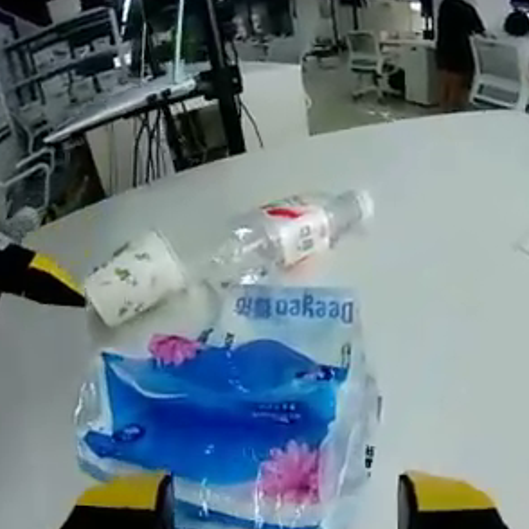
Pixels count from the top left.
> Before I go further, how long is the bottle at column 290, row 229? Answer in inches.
~7.3 inches
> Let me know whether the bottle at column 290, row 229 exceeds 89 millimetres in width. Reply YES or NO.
NO
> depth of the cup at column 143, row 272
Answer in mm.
~301 millimetres
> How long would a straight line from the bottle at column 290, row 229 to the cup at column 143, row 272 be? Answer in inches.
~5.1 inches
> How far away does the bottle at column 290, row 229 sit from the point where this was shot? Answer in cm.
~32.2 centimetres
